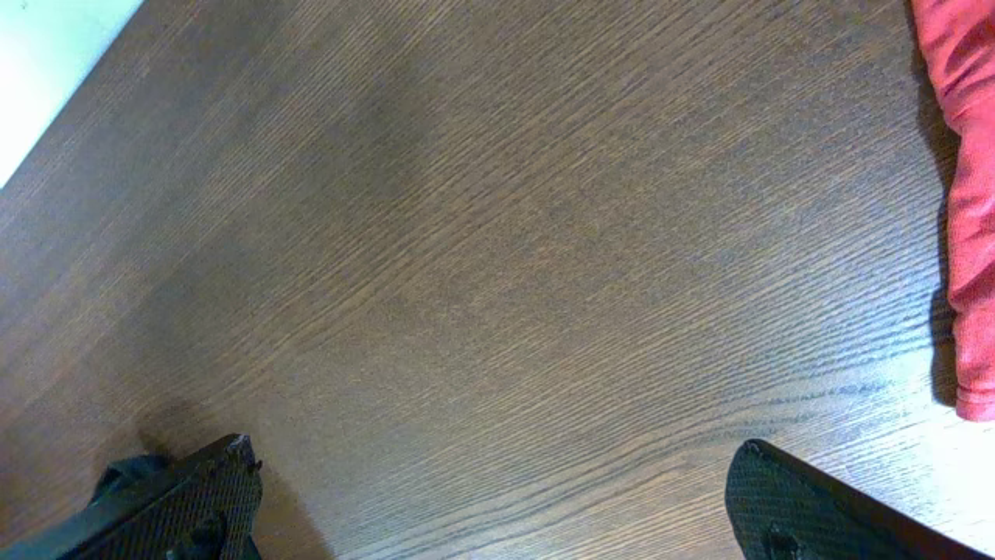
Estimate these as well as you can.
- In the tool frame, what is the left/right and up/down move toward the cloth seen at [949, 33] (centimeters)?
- right by 18.0cm, up by 7.7cm
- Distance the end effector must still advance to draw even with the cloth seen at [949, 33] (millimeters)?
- approx. 151mm
